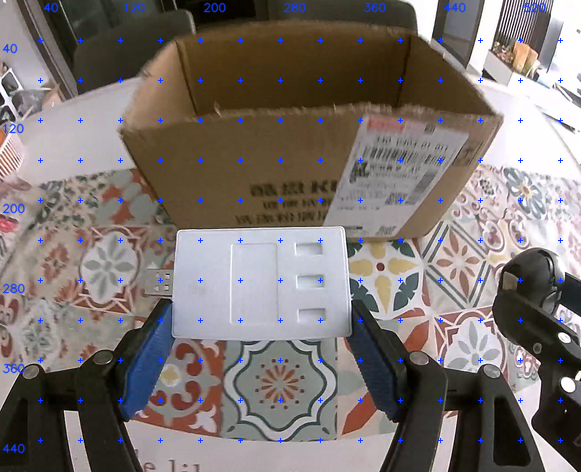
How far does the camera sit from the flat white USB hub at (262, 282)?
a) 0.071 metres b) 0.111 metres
b)
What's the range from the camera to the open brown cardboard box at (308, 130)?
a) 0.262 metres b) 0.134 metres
b)
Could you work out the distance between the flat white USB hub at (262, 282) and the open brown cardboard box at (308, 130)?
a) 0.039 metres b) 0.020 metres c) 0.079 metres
c)
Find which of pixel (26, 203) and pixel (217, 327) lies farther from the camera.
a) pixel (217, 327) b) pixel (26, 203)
b)
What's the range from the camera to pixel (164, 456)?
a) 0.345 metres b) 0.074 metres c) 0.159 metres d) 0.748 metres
c)
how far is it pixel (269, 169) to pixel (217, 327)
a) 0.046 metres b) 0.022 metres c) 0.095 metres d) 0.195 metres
c)
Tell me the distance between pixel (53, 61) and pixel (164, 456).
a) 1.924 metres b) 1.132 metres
a)
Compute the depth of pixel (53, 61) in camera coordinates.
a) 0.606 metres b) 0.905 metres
b)
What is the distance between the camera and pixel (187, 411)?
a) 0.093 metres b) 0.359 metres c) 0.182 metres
c)
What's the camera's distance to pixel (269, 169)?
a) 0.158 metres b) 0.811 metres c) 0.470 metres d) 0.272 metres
a)
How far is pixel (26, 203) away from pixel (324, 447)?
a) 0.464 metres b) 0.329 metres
a)
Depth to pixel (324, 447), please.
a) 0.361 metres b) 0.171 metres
b)
